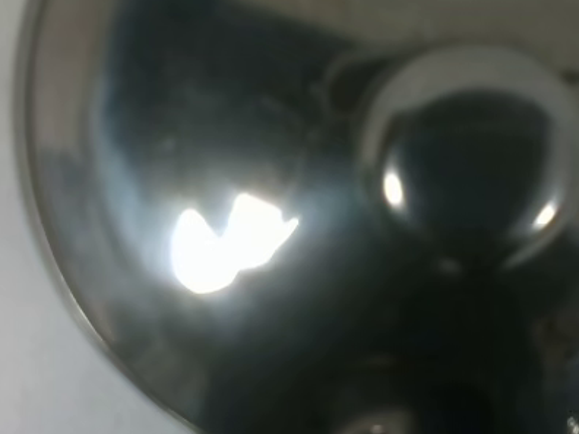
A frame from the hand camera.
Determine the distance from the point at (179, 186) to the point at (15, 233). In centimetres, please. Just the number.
3.3

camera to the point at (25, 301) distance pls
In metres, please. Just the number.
0.179

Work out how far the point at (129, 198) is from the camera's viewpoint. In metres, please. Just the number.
0.172

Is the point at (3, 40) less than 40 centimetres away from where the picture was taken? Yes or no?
yes

